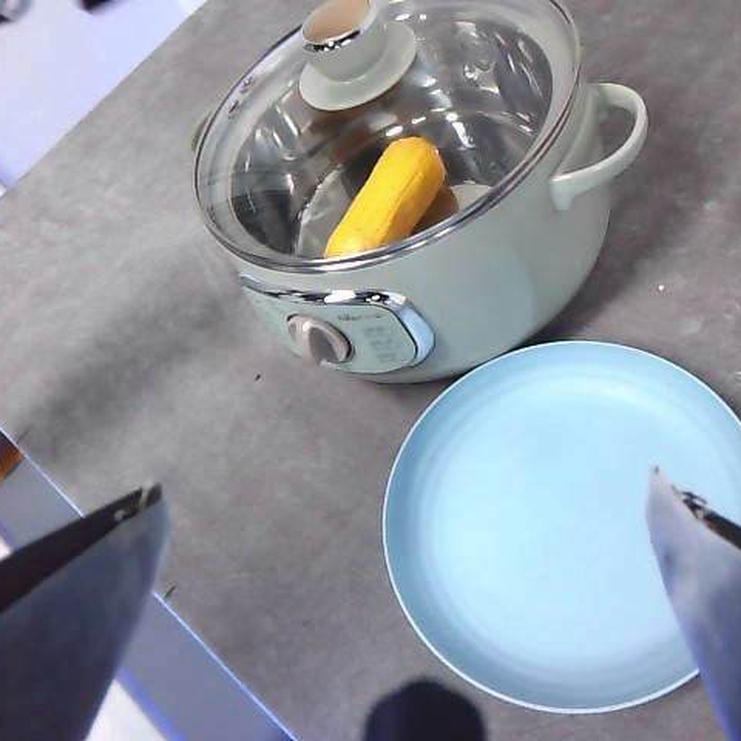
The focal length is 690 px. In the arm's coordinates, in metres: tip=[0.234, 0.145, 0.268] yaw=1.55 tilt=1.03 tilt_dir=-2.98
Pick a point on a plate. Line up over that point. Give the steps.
Plate: at (522, 570)
Where the gripper would land: (562, 732)
Offset right in the picture ≈ -0.011 m
Offset up in the picture ≈ 0.076 m
Picture right, in the arm's axes = (cos(yaw), sin(yaw)) = (cos(1.55), sin(1.55)) = (0.021, 1.000)
Picture up, in the arm's axes = (-sin(yaw), cos(yaw)) = (-1.000, 0.021)
Move = offset right × picture right + offset up × picture up = -0.011 × (0.021, 1.000) + 0.076 × (-1.000, 0.021) = (-0.076, -0.009) m
New position = tip + move = (0.234, 0.145) + (-0.076, -0.009) = (0.158, 0.136) m
Distance to move = √((-0.076)² + (-0.009)²) = 0.077 m
Lined up before moving (within 0.02 m)? 0.077 ≥ 0.02, so no
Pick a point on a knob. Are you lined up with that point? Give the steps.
Knob: at (317, 340)
Where the gripper would land: (562, 732)
Offset right in the picture ≈ -0.105 m
Offset up in the picture ≈ 0.189 m
Picture right, in the arm's axes = (cos(yaw), sin(yaw)) = (cos(1.55), sin(1.55)) = (0.021, 1.000)
Picture up, in the arm's axes = (-sin(yaw), cos(yaw)) = (-1.000, 0.021)
Move = offset right × picture right + offset up × picture up = -0.105 × (0.021, 1.000) + 0.189 × (-1.000, 0.021) = (-0.191, -0.101) m
New position = tip + move = (0.234, 0.145) + (-0.191, -0.101) = (0.043, 0.044) m
Distance to move = √((-0.191)² + (-0.101)²) = 0.216 m
Lined up (within 0.02 m)? 0.216 ≥ 0.02, so no
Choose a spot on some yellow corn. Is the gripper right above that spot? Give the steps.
Yellow corn: at (406, 178)
Where the gripper would land: (562, 732)
Offset right in the picture ≈ -0.051 m
Offset up in the picture ≈ 0.306 m
Picture right, in the arm's axes = (cos(yaw), sin(yaw)) = (cos(1.55), sin(1.55)) = (0.021, 1.000)
Picture up, in the arm's axes = (-sin(yaw), cos(yaw)) = (-1.000, 0.021)
Move = offset right × picture right + offset up × picture up = -0.051 × (0.021, 1.000) + 0.306 × (-1.000, 0.021) = (-0.307, -0.045) m
New position = tip + move = (0.234, 0.145) + (-0.307, -0.045) = (-0.073, 0.100) m
Distance to move = √((-0.307)² + (-0.045)²) = 0.310 m
Lined up (within 0.02 m)? 0.310 ≥ 0.02, so no
